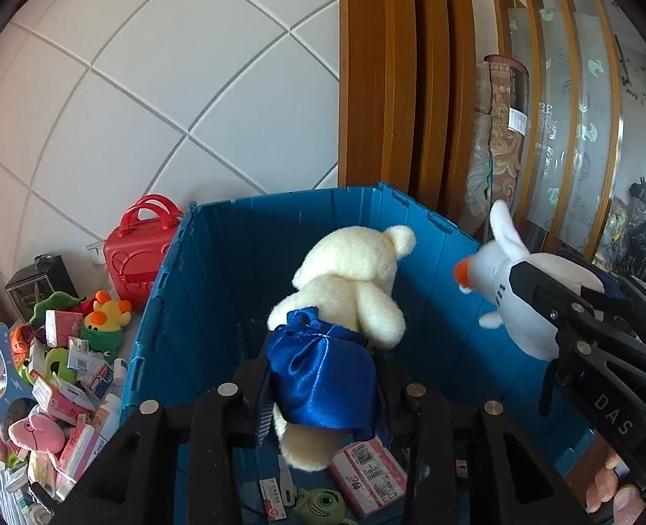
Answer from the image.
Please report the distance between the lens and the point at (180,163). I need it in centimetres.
Approximately 63.0 cm.

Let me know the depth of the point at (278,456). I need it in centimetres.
The point at (278,456) sits about 32.9 cm away.

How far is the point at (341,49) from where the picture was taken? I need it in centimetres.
Estimated at 55.8 cm.

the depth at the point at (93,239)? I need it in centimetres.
It's 60.0 cm away.

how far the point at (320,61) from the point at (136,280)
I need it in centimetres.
I'd say 78.5 cm.

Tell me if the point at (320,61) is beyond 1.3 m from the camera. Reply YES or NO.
NO

